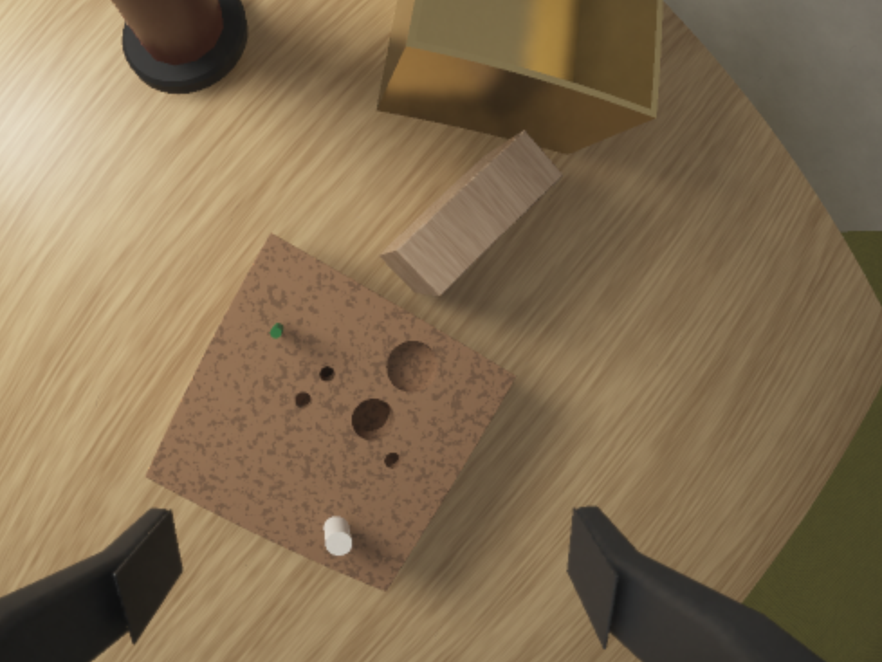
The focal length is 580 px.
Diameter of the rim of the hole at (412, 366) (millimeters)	32
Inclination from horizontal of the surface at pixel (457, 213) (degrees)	0
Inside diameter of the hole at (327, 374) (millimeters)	9
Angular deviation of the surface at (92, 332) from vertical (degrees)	90
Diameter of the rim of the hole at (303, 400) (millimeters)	10
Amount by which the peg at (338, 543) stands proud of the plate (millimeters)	24
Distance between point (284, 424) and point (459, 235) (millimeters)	154
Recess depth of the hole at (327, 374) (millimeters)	18
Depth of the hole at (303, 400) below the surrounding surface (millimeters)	9
